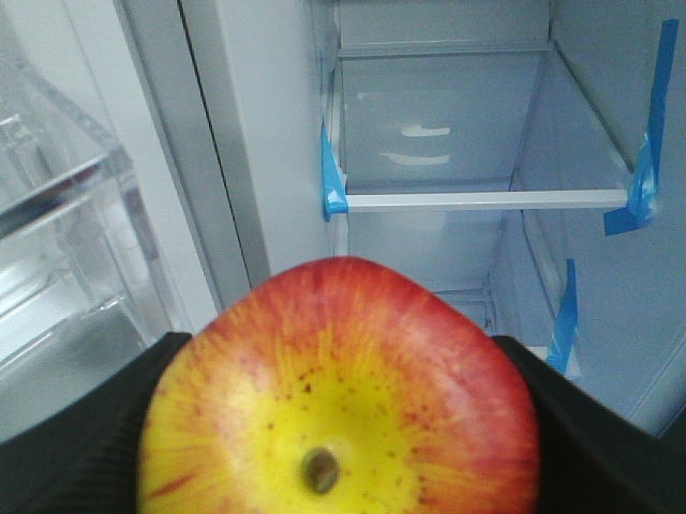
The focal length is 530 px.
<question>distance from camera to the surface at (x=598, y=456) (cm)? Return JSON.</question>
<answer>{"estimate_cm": 7.2}</answer>
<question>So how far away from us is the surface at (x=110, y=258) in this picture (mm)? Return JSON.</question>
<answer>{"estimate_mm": 184}</answer>
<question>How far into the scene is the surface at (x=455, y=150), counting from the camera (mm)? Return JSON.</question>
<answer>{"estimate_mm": 856}</answer>
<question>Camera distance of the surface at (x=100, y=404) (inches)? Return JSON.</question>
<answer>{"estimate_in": 3.3}</answer>
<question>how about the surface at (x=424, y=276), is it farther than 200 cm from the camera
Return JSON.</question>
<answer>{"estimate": false}</answer>
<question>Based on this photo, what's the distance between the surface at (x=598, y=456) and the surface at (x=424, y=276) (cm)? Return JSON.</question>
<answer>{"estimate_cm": 99.1}</answer>
